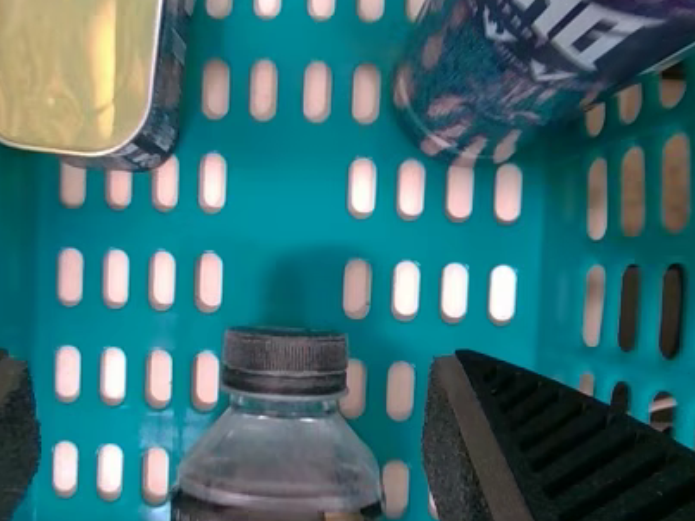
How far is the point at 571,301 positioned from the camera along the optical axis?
0.23m

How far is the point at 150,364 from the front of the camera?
0.810ft

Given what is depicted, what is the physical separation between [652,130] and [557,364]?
85 mm

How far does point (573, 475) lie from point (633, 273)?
13.2 cm

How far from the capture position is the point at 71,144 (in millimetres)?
199

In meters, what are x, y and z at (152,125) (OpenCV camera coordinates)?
(-0.061, -0.042, 0.209)

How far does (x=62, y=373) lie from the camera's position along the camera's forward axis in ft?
0.80

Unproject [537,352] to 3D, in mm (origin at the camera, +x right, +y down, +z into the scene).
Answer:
(70, 34, 255)

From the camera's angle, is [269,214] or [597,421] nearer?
[597,421]

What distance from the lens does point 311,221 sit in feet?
0.83

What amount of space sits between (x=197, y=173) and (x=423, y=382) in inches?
4.52

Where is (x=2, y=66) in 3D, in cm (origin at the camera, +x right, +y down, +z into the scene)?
(-10.5, -5.9, 19.9)

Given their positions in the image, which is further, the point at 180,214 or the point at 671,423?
the point at 180,214

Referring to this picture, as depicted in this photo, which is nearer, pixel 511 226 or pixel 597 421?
pixel 597 421

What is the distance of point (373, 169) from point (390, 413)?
91 mm

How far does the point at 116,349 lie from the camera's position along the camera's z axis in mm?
246

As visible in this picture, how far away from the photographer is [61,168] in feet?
0.81

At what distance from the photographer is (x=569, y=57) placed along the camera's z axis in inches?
5.43

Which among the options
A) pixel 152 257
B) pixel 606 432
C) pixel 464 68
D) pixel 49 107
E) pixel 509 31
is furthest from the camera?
pixel 152 257

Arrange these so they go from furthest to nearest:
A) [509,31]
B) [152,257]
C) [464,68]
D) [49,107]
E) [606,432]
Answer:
[152,257]
[49,107]
[464,68]
[509,31]
[606,432]

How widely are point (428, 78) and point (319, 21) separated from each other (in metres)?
0.07

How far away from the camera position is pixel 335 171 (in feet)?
0.83

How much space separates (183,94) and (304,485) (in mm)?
148
